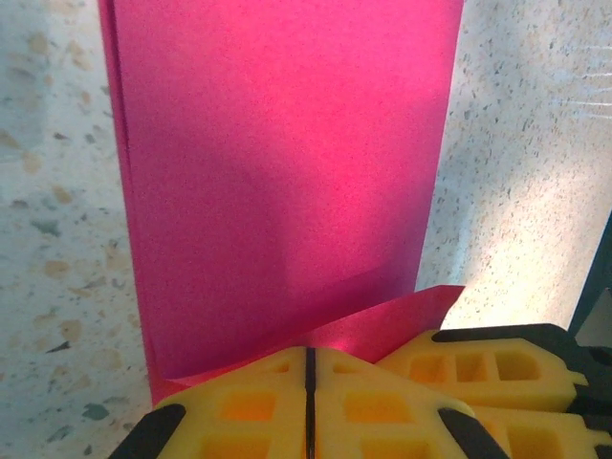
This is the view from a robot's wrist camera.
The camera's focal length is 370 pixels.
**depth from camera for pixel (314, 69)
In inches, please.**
3.1 in

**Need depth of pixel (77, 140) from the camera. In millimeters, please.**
54 mm

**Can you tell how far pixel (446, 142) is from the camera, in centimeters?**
12.7 cm

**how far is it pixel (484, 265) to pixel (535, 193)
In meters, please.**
0.065 m

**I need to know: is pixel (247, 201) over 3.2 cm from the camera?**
yes

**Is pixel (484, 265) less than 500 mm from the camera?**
yes

